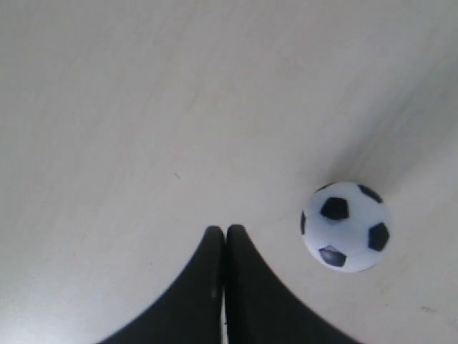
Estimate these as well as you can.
Q: What about the soccer ball, within 30 millimetres of the jaw tips?
A: no
